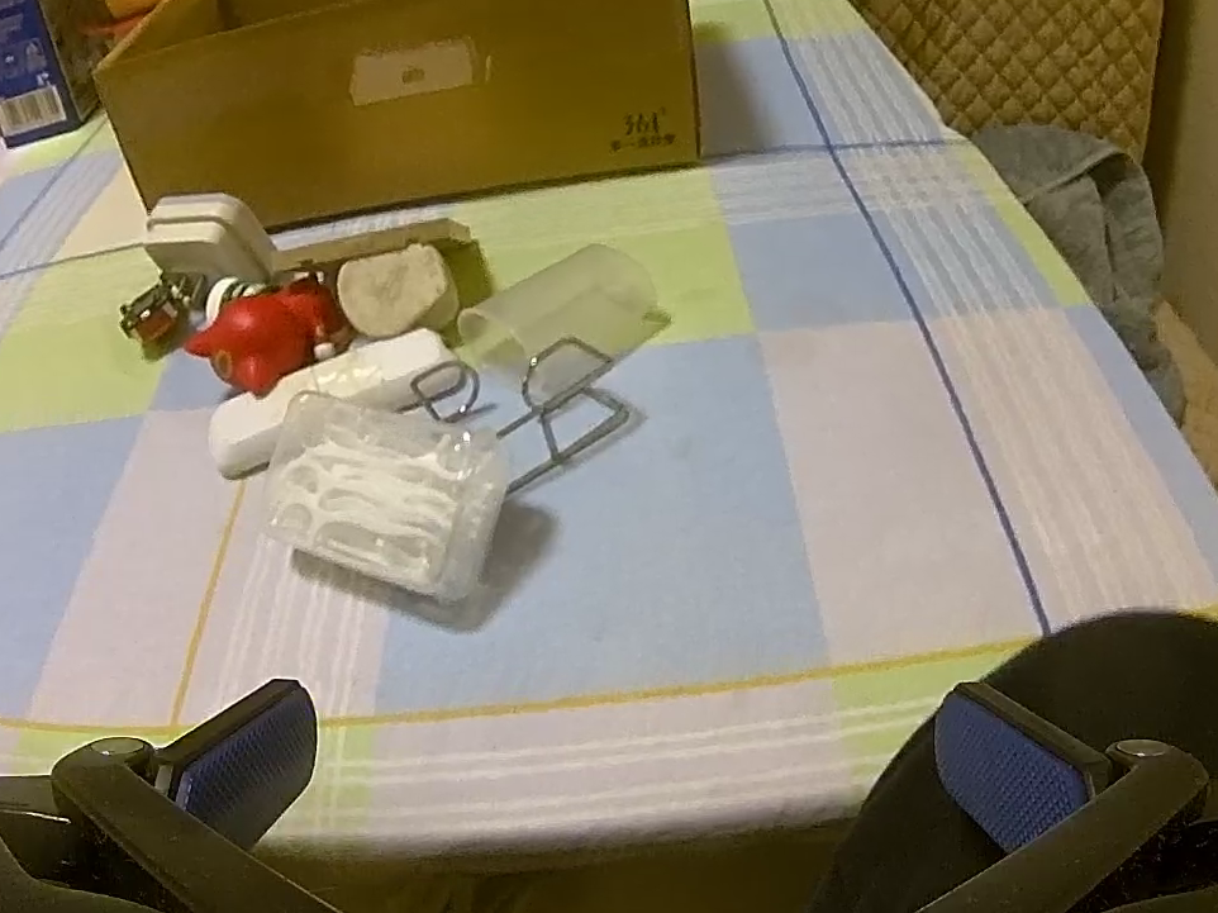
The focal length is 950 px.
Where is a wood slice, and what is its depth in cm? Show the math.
Location: (394, 290)
Endpoints: (342, 309), (454, 278)
Size in pixels = √((454 - 342)² + (309 - 278)²) = 116 px
Physical size ≈ 5.3 cm
Depth = focal length · physical size / size in pixels = 950 · 5.3 / 116 = 43.4 cm
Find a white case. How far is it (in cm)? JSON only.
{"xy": [320, 412], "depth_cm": 32.9}
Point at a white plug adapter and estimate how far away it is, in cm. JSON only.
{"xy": [204, 231], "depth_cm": 43.9}
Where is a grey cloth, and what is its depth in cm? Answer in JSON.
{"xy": [1084, 207], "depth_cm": 84.2}
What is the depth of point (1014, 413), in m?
0.361
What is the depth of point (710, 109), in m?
0.575
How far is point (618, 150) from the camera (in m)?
0.515
